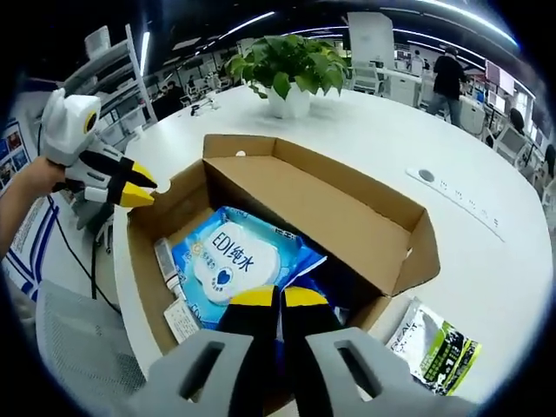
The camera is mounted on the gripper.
Prompt: Which is nearer in depth, the brown cardboard shoe box at [347, 208] or point [304, 166]?
Response: That would be the brown cardboard shoe box at [347, 208].

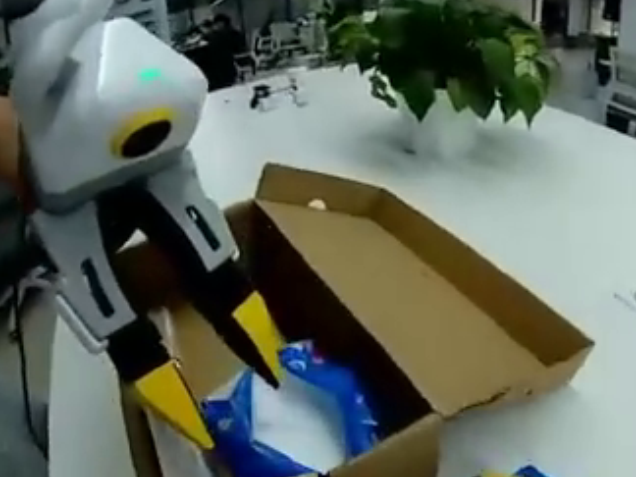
Prompt: Which is nearer in depth, point [191, 40] or the potted green plant at [446, 59]?
Response: That would be the potted green plant at [446, 59].

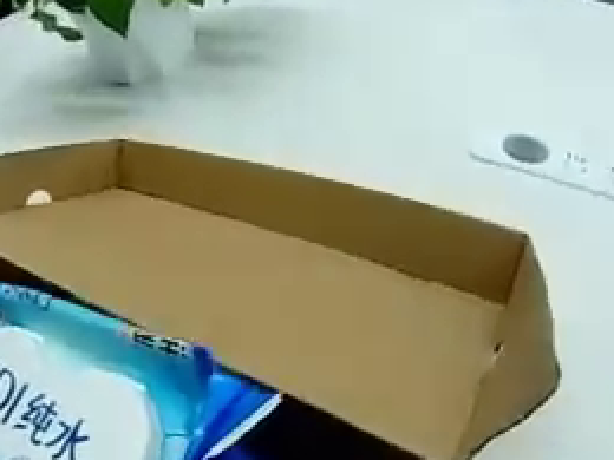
Prompt: Which is nearer in depth, the round socket plate at [520, 152] or the open brown cardboard shoe box at [355, 270]?
Response: That would be the open brown cardboard shoe box.

